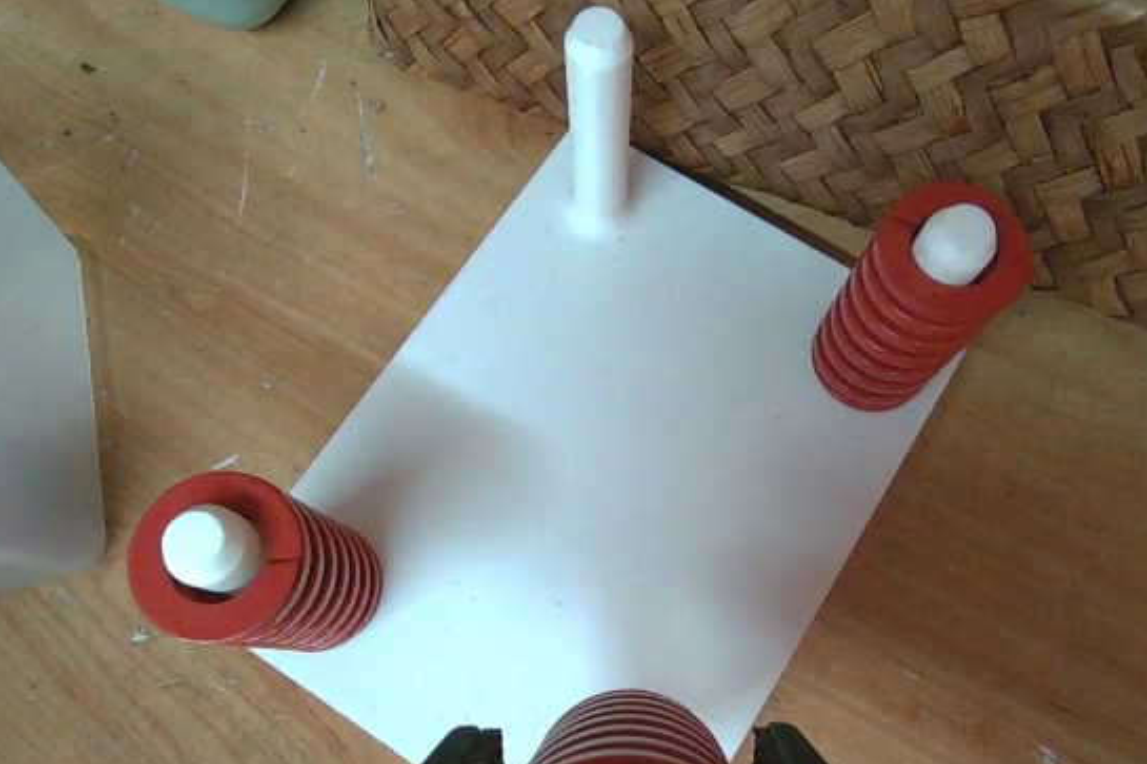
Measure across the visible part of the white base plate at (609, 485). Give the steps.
True span ≈ 11.9 cm
Edge pixels: (384, 373), (810, 619)
Span in the image = √((810 - 384)² + (619 - 373)²) = 492 px
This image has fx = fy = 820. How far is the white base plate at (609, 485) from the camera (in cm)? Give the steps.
Depth = focal length × true span / span in the image = 820 × 11.9 / 492 = 19.8 cm
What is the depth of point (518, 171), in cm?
23.5
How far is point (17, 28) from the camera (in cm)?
24.4
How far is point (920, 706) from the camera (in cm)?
19.9
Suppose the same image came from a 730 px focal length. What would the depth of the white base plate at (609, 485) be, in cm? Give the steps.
Depth = focal length × true span / span in the image = 730 × 11.9 / 492 = 17.7 cm
